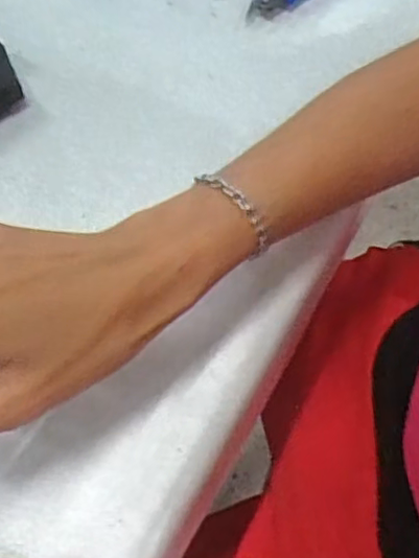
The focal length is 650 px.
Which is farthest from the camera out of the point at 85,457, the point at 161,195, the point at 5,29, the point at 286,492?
the point at 286,492

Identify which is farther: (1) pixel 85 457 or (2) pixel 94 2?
(2) pixel 94 2

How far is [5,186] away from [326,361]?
0.932 feet

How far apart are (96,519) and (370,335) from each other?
27.6cm

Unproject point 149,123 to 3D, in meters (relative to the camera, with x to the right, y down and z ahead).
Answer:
(-0.037, -0.097, 0.398)

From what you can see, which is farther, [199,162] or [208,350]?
[199,162]

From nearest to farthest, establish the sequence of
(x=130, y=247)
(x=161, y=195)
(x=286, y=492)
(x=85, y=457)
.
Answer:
1. (x=130, y=247)
2. (x=85, y=457)
3. (x=161, y=195)
4. (x=286, y=492)

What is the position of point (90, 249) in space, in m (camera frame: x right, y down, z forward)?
(-0.050, -0.013, 0.273)

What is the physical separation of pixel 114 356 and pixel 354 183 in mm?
145

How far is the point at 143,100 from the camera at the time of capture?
1.324ft

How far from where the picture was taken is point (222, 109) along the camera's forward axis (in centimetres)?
39.9

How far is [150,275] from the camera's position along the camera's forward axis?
26.6 cm

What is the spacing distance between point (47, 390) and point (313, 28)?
296 mm

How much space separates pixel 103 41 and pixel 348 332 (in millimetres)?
286

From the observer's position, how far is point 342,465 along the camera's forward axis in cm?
49.3

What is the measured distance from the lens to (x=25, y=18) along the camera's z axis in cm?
42.9

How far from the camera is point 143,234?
28.0 centimetres

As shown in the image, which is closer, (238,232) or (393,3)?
(238,232)

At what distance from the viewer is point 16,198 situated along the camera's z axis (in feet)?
1.242

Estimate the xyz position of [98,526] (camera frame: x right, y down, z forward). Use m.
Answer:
(-0.051, 0.112, 0.308)

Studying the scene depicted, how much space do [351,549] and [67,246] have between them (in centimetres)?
31.9

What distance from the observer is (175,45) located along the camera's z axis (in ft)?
1.378

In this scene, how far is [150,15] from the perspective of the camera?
43.2 centimetres
